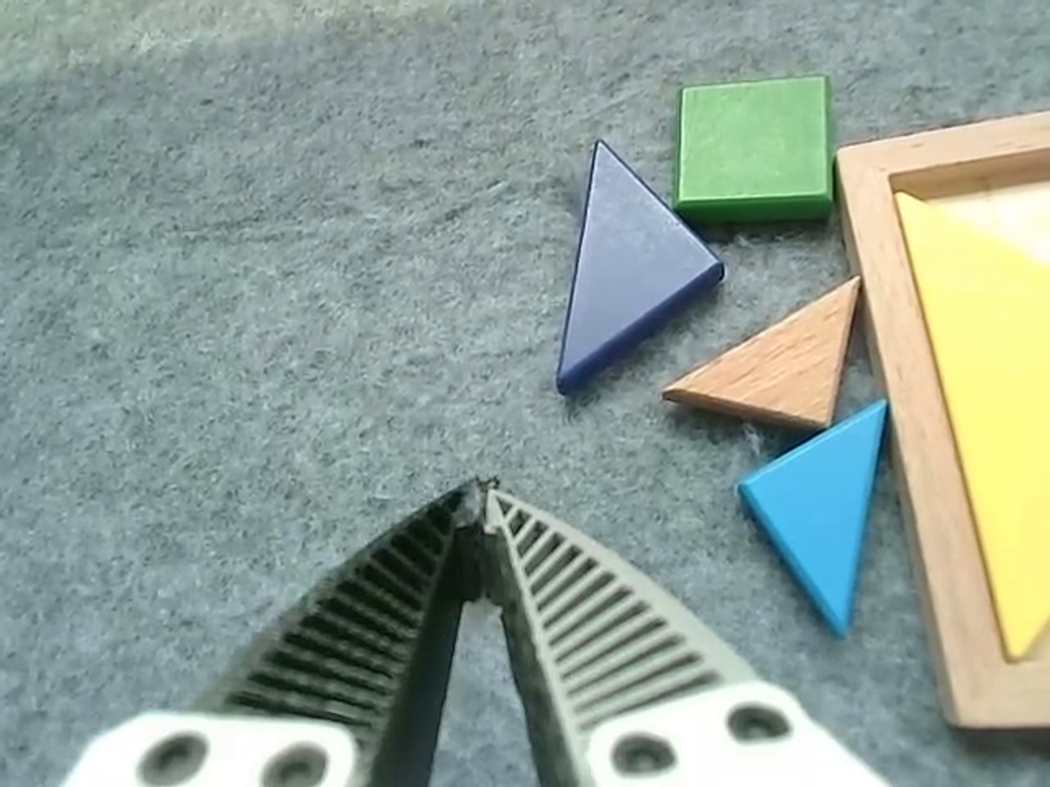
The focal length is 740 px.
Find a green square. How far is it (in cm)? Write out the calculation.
Location: (755, 150)
Edge pixels: (678, 153), (830, 147)
Apparent span = √((830 − 678)² + (153 − 147)²) = 152 px
Actual span ≈ 3.3 cm
Depth = focal length × actual span ÷ apparent span = 740 × 3.3 ÷ 152 = 16.1 cm
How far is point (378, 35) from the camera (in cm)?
22.4
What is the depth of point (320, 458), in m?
0.183
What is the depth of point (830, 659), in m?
0.142
